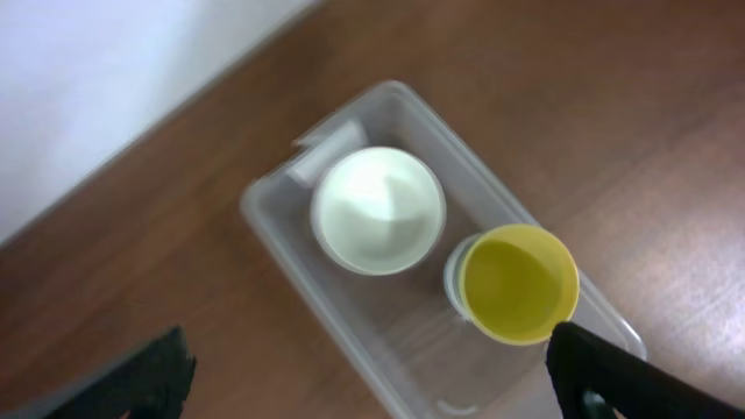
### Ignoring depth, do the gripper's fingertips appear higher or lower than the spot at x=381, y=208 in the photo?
lower

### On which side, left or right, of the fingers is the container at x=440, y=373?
right

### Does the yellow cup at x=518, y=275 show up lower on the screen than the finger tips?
no

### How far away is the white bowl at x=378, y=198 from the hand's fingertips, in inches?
11.2 inches

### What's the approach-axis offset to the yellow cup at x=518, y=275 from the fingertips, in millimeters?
159 millimeters

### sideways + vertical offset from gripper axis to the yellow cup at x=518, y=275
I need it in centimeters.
right by 10.7 centimeters; down by 9.4 centimeters

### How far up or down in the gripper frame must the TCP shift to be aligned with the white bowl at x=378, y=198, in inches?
down by 3.3 inches

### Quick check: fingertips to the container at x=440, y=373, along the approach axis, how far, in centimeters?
20.6 centimeters

